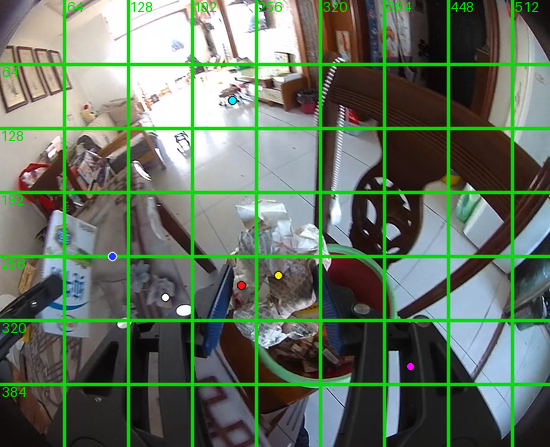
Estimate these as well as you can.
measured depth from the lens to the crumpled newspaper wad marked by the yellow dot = 10.2 cm
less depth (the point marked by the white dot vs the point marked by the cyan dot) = the point marked by the white dot
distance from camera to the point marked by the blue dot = 35.4 cm
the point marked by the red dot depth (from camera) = 10.8 cm
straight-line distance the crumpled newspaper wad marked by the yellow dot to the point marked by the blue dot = 43.3 cm
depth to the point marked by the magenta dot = 4.4 cm
